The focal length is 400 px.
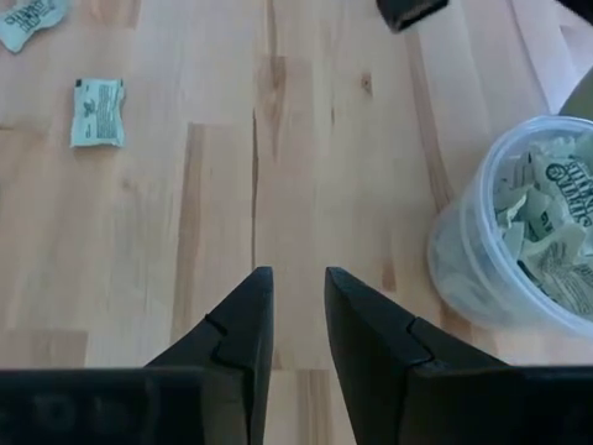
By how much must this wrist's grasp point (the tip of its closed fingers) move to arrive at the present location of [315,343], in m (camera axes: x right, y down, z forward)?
(0.007, 0.049, 0.117)

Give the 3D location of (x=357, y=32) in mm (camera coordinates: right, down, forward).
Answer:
(48, -149, 319)

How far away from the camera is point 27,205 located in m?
0.226

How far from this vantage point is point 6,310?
20.4cm

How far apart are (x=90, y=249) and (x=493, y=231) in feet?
0.681

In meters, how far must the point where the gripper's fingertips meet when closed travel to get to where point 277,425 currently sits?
0.133

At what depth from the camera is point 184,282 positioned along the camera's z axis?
0.226m

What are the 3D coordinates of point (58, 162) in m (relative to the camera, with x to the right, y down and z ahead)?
(-0.147, -0.037, 0.239)

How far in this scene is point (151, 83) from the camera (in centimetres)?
27.0

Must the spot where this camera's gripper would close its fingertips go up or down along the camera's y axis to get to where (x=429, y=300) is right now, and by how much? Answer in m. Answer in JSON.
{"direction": "down", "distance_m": 0.029}

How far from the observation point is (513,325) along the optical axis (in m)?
0.211

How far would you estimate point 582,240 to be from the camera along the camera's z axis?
0.185 meters

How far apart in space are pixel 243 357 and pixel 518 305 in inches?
6.16

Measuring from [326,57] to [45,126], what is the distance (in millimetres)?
203

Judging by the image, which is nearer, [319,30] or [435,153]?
[435,153]

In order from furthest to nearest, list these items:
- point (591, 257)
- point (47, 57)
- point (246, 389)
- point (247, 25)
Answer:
point (247, 25), point (47, 57), point (591, 257), point (246, 389)

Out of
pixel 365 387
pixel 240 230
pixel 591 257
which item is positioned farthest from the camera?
pixel 240 230

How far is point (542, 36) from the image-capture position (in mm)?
352

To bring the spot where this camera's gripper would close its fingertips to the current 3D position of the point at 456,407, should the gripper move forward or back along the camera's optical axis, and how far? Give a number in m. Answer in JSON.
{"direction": "back", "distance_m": 0.057}

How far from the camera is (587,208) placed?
192 mm

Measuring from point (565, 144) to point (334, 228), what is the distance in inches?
4.93

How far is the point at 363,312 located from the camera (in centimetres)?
8.3

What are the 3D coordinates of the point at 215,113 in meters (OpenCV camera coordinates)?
(-0.055, -0.074, 0.270)

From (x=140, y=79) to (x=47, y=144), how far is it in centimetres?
7.5

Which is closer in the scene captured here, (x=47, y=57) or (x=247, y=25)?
(x=47, y=57)

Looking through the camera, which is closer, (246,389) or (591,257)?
(246,389)

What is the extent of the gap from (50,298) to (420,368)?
214 millimetres
